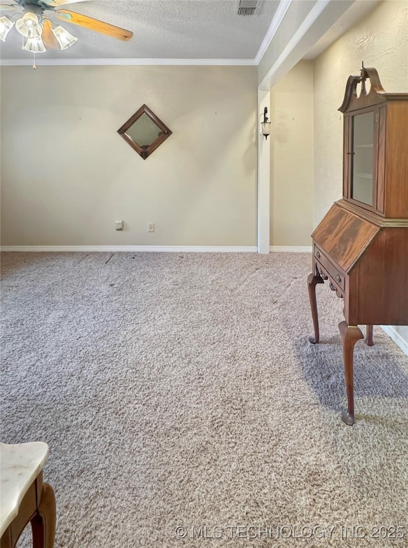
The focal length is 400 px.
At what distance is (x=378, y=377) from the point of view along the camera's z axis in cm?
225

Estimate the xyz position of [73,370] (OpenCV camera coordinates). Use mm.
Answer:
(-766, 569, 2367)

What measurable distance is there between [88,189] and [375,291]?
4318mm

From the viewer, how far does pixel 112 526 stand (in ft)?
4.41

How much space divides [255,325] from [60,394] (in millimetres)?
1428

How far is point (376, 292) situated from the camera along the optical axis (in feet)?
5.89

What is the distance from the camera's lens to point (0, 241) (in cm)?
546

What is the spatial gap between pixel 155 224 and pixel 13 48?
250 cm

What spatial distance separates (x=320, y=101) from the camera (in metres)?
4.70

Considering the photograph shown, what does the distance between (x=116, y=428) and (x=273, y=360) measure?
103 centimetres

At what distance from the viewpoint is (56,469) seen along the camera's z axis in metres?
1.60

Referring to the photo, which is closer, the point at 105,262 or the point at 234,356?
the point at 234,356

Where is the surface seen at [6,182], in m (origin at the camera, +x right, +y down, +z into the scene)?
(-2.58, -1.20, 5.27)

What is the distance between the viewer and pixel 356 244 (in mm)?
1880

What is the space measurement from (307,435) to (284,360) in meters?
0.70

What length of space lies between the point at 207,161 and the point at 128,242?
1486 mm

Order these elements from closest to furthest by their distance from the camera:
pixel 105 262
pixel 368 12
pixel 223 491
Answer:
pixel 223 491 < pixel 368 12 < pixel 105 262

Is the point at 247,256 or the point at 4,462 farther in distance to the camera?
the point at 247,256

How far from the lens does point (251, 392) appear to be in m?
2.12

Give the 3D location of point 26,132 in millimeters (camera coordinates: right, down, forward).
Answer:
(-2263, -1804, 5137)

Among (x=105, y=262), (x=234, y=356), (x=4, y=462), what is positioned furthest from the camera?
(x=105, y=262)

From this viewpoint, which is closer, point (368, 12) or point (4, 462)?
point (4, 462)

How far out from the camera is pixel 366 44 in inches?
130
